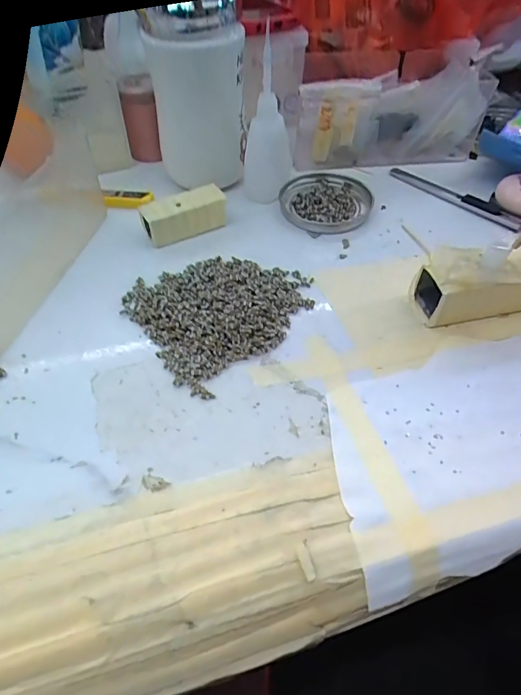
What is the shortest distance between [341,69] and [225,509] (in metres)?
0.467

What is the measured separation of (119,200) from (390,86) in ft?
0.831

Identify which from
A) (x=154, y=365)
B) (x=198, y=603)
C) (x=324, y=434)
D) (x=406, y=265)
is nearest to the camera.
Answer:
(x=198, y=603)

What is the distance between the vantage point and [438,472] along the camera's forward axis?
0.744ft

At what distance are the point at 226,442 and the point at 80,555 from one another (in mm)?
86

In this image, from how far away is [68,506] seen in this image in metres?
0.216

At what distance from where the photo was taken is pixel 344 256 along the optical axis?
0.340m

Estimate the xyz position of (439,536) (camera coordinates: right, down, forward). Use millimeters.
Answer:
(84, 89, 205)

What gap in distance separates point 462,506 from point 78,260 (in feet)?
0.999

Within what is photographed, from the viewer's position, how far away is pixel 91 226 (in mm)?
354

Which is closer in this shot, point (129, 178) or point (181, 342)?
point (181, 342)

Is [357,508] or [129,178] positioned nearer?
[357,508]

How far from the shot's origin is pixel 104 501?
217mm

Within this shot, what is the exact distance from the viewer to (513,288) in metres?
0.278

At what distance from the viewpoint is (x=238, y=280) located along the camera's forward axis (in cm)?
31.3

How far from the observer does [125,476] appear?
227 mm

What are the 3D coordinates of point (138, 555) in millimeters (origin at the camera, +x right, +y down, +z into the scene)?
(-54, 93, 194)

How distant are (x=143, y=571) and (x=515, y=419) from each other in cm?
21.1

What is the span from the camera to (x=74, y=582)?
0.616ft

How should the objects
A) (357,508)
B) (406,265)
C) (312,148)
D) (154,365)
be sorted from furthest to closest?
(312,148), (406,265), (154,365), (357,508)

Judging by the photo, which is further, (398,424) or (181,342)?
(181,342)

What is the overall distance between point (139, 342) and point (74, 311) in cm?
5.7

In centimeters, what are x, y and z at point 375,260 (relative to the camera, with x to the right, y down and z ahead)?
(8.9, -6.8, 33.7)
